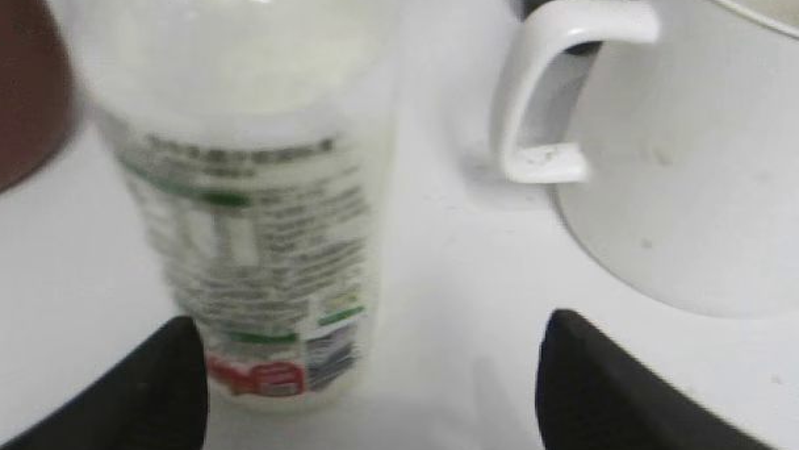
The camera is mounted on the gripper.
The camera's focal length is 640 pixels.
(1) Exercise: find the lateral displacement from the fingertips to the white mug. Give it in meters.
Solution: 0.079 meters to the right
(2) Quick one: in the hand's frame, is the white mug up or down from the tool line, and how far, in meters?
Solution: 0.019 meters up
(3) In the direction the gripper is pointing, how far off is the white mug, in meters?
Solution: about 0.059 meters
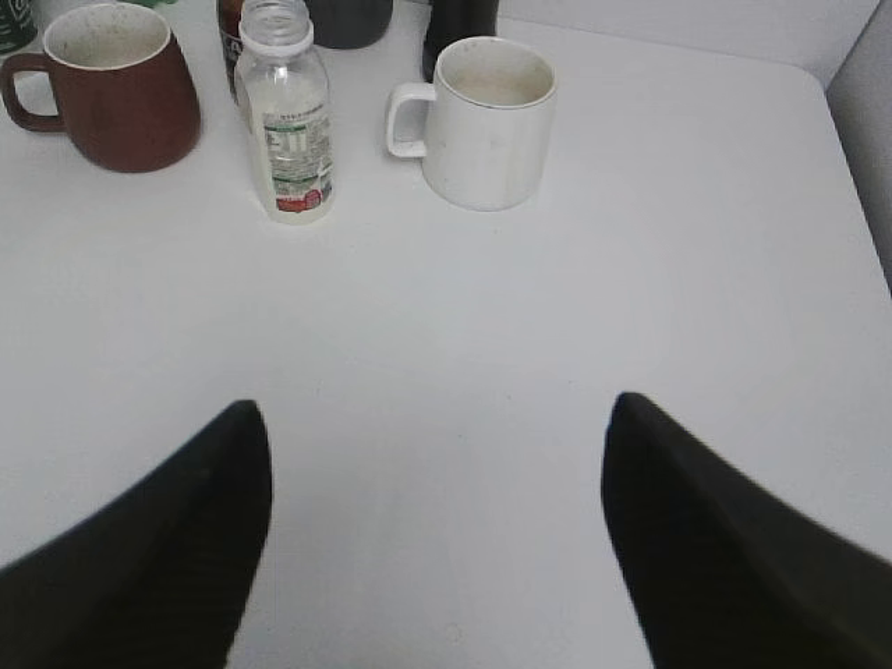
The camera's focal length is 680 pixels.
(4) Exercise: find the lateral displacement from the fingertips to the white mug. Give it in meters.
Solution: 0.032 meters to the right
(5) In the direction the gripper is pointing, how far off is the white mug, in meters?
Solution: about 0.350 meters
